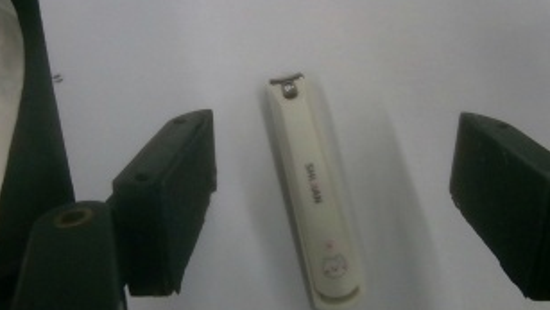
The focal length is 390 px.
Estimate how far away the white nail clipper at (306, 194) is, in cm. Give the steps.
Physical size ~ 1.4 cm
Endpoints: (291, 198), (336, 188)
Apparent size = sqrt((336 - 291)**2 + (198 - 188)**2) = 46 px
Distance = focal length * physical size / apparent size = 390 * 1.4 / 46 = 11.9 cm
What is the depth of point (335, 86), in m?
0.13
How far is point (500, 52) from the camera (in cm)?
13.7
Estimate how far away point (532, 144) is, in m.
0.08
